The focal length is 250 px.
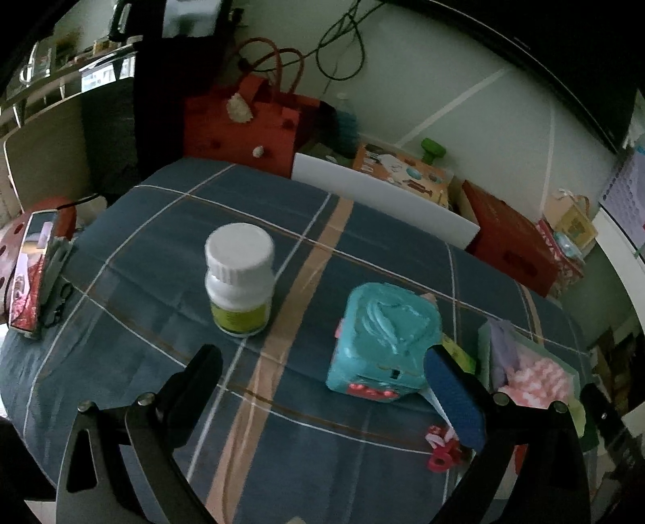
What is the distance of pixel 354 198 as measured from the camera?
1.518 ft

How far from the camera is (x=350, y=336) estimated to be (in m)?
0.163

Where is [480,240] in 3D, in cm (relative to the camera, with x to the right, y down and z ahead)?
(37.0, -8.5, 48.5)

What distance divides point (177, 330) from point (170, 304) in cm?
3.1

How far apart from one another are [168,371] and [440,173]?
26.15 inches

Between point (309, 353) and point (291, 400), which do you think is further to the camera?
point (309, 353)

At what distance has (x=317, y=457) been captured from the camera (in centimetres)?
16.7

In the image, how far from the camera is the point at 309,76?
532 mm

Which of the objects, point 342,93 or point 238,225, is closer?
point 238,225

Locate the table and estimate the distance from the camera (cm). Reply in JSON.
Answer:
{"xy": [161, 226], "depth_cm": 28.3}

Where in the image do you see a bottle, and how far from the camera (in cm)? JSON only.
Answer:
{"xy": [239, 282], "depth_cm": 16.5}

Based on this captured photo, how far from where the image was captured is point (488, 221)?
467 mm

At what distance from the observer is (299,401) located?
19.8cm

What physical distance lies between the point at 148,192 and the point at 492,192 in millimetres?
903

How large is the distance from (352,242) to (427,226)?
207 millimetres

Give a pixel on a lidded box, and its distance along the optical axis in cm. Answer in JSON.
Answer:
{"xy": [385, 343], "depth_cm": 16.1}

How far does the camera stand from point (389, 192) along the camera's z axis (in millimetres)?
439

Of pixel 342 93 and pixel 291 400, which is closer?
pixel 291 400

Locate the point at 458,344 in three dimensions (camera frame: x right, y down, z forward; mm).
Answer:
(176, 87, 273)

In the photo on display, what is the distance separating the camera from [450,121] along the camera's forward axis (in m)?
0.532
